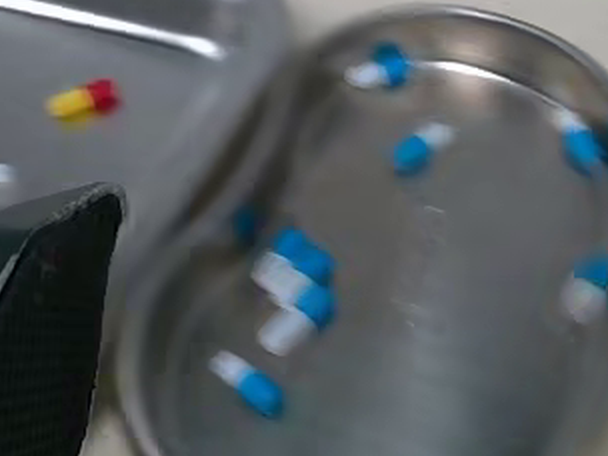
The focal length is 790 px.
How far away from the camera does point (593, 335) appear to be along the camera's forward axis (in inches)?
7.60

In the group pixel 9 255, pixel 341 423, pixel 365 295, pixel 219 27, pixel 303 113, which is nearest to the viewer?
pixel 9 255

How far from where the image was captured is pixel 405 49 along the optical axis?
0.846 ft

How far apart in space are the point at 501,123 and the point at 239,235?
0.302ft

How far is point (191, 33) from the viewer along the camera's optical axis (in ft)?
0.931

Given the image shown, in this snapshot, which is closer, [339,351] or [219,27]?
[339,351]

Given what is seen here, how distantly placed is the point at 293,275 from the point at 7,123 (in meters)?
0.124

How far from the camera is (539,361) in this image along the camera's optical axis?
0.196 m

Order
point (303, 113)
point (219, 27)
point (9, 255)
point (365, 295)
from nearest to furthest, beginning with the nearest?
point (9, 255)
point (365, 295)
point (303, 113)
point (219, 27)

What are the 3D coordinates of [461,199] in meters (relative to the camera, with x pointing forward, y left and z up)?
(0.230, -0.046, 0.009)

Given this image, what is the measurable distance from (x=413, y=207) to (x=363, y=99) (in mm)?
44

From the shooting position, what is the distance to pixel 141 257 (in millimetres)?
202

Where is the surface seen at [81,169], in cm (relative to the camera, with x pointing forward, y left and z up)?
(25.3, 7.2, 1.9)

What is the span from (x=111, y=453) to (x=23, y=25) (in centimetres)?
18.5

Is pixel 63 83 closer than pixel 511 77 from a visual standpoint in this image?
No

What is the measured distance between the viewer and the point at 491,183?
23.3 cm

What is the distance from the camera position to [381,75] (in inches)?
10.05

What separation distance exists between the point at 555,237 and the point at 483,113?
1.98 inches

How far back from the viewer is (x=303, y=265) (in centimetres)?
21.6

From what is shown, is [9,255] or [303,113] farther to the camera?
[303,113]

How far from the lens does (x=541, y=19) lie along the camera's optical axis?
0.276 m

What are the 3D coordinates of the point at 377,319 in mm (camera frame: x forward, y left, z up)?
(208, -19, -23)

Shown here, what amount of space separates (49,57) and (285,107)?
10.7 centimetres
